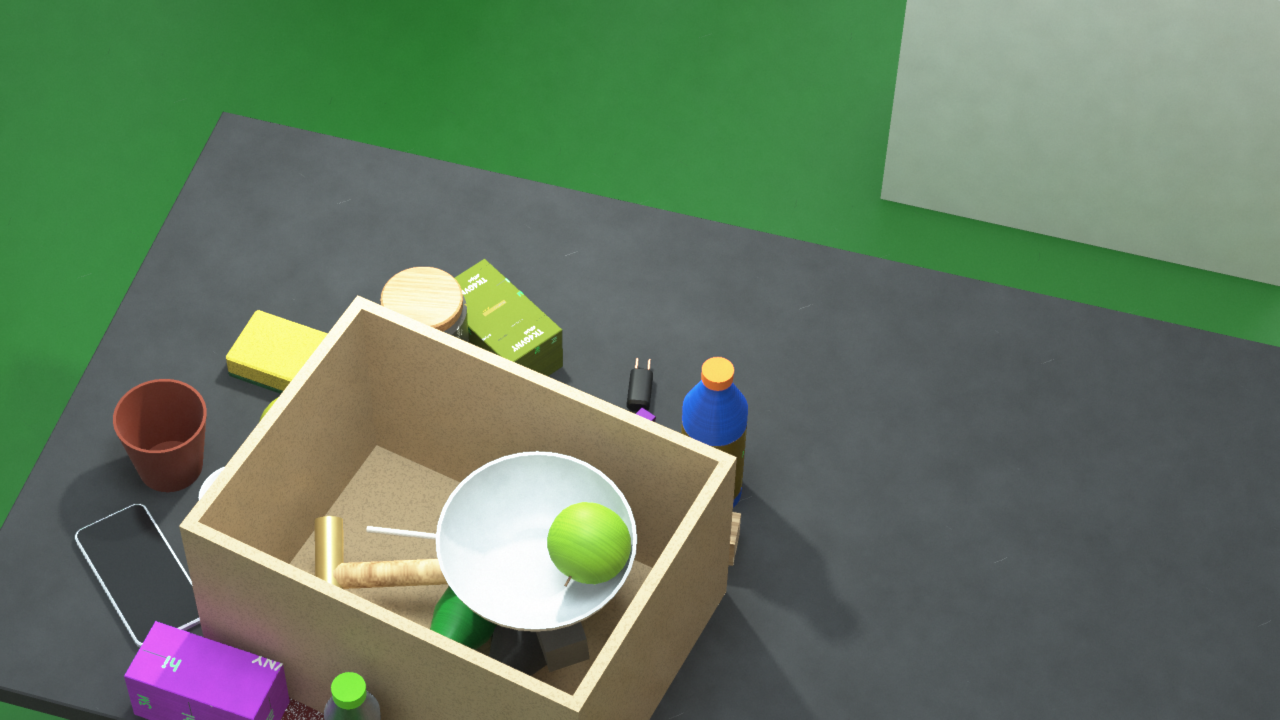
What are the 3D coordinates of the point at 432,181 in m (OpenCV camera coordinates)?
(-0.228, -0.196, 2.818)

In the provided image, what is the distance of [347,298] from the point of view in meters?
2.713

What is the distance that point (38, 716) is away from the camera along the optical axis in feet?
10.820

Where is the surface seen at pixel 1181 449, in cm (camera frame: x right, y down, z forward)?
(55.0, 9.1, 260.8)

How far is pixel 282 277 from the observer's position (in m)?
2.730

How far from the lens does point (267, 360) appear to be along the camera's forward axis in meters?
2.620

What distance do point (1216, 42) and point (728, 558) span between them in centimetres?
136.6

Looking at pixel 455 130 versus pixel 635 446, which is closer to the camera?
pixel 635 446

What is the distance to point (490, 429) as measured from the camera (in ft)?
8.084

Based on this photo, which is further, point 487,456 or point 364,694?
point 487,456

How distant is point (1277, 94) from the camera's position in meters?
3.491

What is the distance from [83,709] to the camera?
94.53 inches

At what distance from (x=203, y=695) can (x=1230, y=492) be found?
1.033 metres

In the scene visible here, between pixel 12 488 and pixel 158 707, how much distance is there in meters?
1.234

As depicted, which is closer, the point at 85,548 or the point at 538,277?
the point at 85,548

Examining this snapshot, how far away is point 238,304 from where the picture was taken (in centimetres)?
270.6

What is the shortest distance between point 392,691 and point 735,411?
42.3 cm
